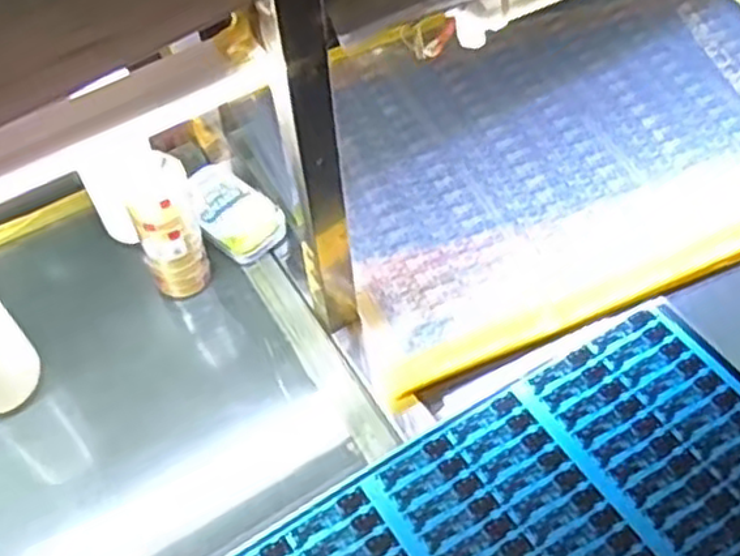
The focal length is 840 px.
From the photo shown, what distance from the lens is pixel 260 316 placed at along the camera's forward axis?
0.739m

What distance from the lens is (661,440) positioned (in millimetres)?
652

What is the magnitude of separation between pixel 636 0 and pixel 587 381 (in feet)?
1.659

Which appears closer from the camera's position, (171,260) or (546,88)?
(171,260)

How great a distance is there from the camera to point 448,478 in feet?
2.091

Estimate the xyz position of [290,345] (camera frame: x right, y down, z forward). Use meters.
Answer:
(-0.069, 0.058, 0.721)

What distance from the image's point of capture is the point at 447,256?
2.502ft

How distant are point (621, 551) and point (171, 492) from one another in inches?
13.42

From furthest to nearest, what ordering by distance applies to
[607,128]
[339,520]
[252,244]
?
[607,128], [252,244], [339,520]

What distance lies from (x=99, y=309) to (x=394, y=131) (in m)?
0.338

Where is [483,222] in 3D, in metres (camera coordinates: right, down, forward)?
(0.106, -0.052, 0.785)

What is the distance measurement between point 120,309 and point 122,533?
0.220 m

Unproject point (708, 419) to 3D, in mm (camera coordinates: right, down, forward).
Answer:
(268, 112, 664)

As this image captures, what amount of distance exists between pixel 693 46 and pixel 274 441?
626mm

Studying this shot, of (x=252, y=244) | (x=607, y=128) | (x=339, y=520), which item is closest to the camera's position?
(x=339, y=520)

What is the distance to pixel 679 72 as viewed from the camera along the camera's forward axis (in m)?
0.894

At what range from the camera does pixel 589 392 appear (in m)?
0.679

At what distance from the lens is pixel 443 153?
2.748 feet

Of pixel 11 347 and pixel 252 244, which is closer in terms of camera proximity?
pixel 11 347

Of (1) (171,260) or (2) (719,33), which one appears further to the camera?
(2) (719,33)

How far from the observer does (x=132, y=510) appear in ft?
2.102

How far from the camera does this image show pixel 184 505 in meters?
0.640

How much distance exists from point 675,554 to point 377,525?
21.4cm
